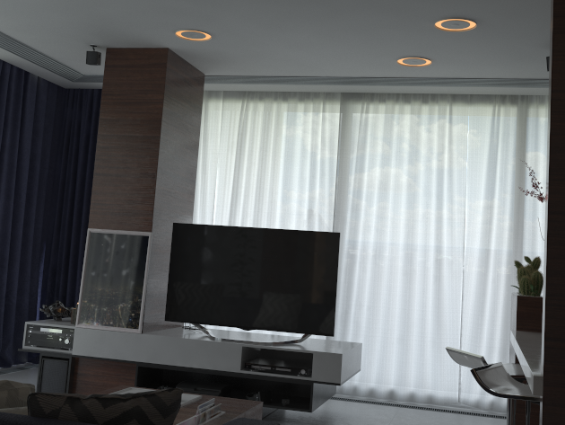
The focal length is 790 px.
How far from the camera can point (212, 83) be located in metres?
6.78

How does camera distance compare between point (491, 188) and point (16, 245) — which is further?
point (16, 245)

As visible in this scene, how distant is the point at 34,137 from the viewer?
711 cm

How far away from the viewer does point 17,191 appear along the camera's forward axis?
689 cm

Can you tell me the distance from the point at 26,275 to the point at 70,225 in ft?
1.98

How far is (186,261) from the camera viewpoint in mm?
5719

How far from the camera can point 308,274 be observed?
5.49m

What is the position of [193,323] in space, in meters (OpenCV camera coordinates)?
(-0.63, 0.78, 5.67)

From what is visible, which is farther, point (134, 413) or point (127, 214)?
point (127, 214)

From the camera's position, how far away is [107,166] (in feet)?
18.9

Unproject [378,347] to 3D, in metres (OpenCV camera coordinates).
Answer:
(0.80, 1.11, 6.68)

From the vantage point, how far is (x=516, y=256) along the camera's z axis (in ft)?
21.0

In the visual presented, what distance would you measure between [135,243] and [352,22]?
219 cm

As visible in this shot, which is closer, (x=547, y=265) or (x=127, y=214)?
(x=547, y=265)

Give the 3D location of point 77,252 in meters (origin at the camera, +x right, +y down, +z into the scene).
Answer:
(-1.89, 0.37, 7.36)

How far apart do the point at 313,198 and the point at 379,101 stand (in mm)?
1021

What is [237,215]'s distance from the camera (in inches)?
279

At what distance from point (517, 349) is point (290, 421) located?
7.17ft

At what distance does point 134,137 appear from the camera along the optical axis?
5.73 metres

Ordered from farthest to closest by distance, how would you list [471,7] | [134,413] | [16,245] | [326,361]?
[16,245], [326,361], [471,7], [134,413]

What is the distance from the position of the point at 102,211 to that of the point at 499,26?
302 cm

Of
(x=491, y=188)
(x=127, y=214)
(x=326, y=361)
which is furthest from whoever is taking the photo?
(x=491, y=188)

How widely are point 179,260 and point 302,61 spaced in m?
1.72
